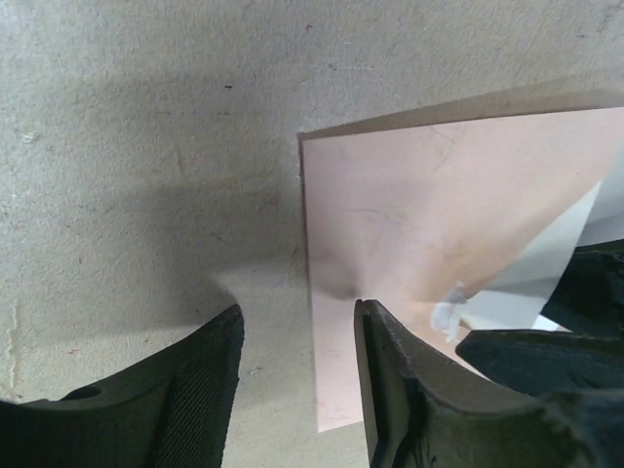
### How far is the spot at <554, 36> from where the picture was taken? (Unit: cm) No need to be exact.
about 13cm

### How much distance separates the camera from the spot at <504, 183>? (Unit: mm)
about 158mm

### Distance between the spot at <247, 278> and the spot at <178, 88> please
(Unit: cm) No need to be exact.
about 6cm

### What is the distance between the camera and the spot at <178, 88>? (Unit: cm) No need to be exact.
about 10cm

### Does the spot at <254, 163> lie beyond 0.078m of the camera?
yep

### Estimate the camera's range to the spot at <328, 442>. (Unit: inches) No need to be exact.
about 9in

